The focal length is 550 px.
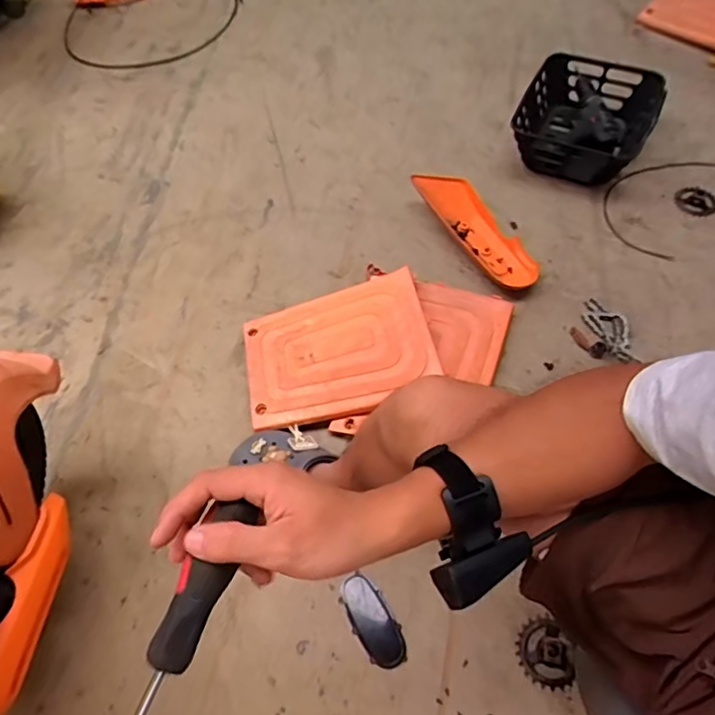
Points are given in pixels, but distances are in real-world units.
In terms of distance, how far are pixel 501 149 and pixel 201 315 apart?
0.803m

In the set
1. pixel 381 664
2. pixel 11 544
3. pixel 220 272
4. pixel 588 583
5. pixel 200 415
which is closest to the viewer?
pixel 588 583

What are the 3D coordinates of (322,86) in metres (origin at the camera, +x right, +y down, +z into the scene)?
(-0.088, -0.684, 1.378)

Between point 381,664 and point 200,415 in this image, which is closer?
point 381,664

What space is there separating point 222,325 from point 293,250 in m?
0.225

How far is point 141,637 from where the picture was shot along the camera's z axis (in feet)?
2.556

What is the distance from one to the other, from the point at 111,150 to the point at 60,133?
6.79 inches

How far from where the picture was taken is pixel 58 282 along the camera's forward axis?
1109 millimetres

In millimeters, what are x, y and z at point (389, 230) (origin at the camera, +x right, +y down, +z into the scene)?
(69, -274, 1173)

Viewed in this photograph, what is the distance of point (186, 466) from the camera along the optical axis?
89.2cm

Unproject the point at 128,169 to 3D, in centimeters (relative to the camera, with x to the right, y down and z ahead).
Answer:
(-54.6, -44.9, 130.1)

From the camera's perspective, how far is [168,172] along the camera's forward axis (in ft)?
4.271

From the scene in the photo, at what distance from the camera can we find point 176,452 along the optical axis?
3.001 ft

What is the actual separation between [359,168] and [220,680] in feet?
3.514

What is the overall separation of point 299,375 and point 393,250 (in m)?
0.364

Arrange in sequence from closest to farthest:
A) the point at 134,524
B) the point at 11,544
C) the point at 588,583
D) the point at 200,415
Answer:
the point at 588,583 < the point at 11,544 < the point at 134,524 < the point at 200,415

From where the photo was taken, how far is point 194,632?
1.049 ft

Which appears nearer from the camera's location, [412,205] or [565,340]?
[565,340]

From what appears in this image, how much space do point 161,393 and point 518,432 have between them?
753mm

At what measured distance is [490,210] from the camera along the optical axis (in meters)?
1.156

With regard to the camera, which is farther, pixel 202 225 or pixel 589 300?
pixel 202 225

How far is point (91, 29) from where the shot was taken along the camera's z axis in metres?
1.648

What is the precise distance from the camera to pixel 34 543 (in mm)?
627
